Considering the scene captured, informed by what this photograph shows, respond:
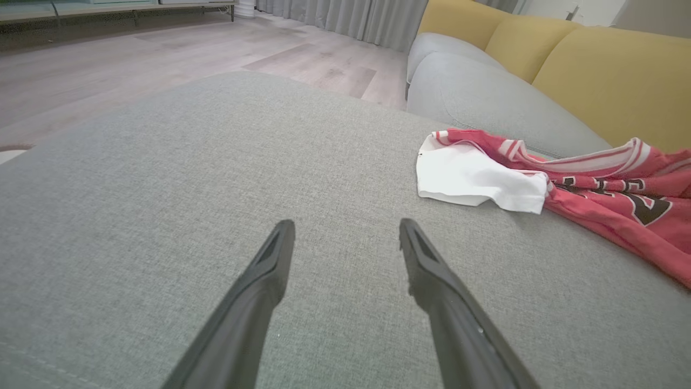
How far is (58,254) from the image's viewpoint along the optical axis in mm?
150

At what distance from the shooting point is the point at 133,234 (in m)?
0.17

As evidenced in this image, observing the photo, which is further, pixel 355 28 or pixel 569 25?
pixel 355 28

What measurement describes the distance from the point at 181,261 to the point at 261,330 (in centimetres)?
11.8

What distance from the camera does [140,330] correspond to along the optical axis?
0.13 meters

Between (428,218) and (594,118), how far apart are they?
109.7 centimetres

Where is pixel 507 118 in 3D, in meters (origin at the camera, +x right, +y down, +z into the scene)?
(0.393, -0.212, 0.629)

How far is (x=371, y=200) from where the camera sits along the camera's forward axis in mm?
228

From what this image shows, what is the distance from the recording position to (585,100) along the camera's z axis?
3.162 feet

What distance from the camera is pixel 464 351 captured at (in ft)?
0.19

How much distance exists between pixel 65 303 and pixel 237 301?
14.2 cm

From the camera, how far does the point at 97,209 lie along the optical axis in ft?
0.57

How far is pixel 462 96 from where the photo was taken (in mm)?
706

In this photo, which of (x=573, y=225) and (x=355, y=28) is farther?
(x=355, y=28)

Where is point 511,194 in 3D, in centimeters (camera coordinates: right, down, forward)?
(15.9, -1.1, 24.9)

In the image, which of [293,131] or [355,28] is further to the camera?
[355,28]

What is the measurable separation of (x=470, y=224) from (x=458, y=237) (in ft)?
0.08
